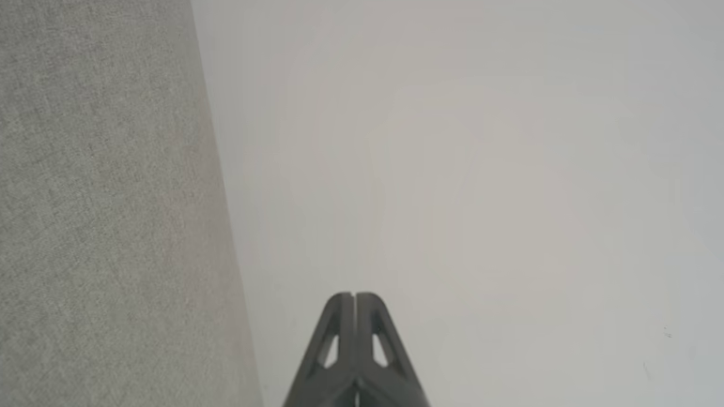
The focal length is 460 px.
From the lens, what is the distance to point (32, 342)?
0.583 feet

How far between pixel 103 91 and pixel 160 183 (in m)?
0.07

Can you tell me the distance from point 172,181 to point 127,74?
7.4 centimetres

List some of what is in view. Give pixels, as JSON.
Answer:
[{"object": "pale wall", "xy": [561, 141]}]

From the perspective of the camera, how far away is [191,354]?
31.4 centimetres

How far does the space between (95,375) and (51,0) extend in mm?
169

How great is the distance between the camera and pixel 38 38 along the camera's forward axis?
0.613 feet

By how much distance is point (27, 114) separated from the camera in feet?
0.59

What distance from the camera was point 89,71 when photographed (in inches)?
8.71

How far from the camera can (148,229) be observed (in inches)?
10.45

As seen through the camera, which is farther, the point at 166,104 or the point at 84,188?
the point at 166,104

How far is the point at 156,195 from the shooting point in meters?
0.28

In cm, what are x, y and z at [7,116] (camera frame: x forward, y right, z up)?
(17.1, -13.2, 3.2)

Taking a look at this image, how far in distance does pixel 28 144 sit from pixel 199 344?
194 mm

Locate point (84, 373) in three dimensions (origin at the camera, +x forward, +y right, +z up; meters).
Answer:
(0.205, -0.127, -0.078)

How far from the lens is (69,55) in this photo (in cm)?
20.7
